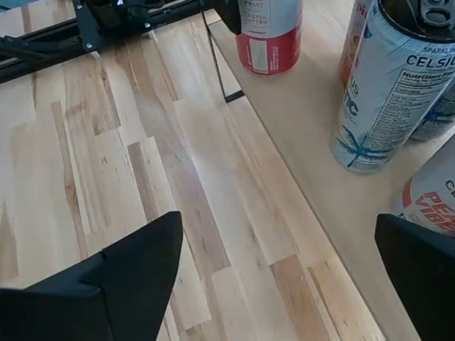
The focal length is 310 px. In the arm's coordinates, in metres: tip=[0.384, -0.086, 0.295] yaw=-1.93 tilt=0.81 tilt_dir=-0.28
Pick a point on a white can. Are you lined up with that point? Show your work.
White can: at (411, 58)
Going straight down, the gripper lands at: (288, 291)
Gap right in the image ~ 0.063 m
Gap up in the image ~ 0.083 m
Image right, in the arm's axes = (cos(yaw), sin(yaw)) = (cos(-1.93), sin(-1.93)) = (-0.352, -0.936)
Image up, in the arm's axes = (-sin(yaw), cos(yaw)) = (0.936, -0.352)
Move = gap right * image right + gap up * image up = 0.063 * (-0.352, -0.936) + 0.083 * (0.936, -0.352) = (0.056, -0.088) m
New position = tip + move = (0.384, -0.086) + (0.056, -0.088) = (0.440, -0.174) m
Length of the move = sqrt(0.056**2 + (-0.088)**2) = 0.104 m
Lined up (within 0.02 m)? 0.104 >= 0.02, so no
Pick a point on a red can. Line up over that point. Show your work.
Red can: at (272, 17)
Going straight down, the gripper lands at: (288, 291)
Gap right in the image ~ -0.004 m
Gap up in the image ~ 0.191 m
Image right, in the arm's axes = (cos(yaw), sin(yaw)) = (cos(-1.93), sin(-1.93)) = (-0.352, -0.936)
Image up, in the arm's axes = (-sin(yaw), cos(yaw)) = (0.936, -0.352)
Move = gap right * image right + gap up * image up = -0.004 * (-0.352, -0.936) + 0.191 * (0.936, -0.352) = (0.180, -0.063) m
New position = tip + move = (0.384, -0.086) + (0.180, -0.063) = (0.564, -0.149) m
Length of the move = sqrt(0.180**2 + (-0.063)**2) = 0.191 m
Lined up before the move (within 0.02 m)? 0.191 >= 0.02, so no
